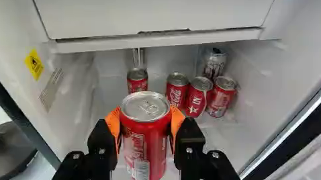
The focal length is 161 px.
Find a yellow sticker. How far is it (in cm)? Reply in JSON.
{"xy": [34, 64], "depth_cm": 20.1}
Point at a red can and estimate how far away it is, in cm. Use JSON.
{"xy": [146, 149], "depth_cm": 14.6}
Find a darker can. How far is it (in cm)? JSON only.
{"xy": [215, 63], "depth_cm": 40.6}
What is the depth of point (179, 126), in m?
0.146
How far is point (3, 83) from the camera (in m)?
0.163
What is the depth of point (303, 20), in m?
0.241
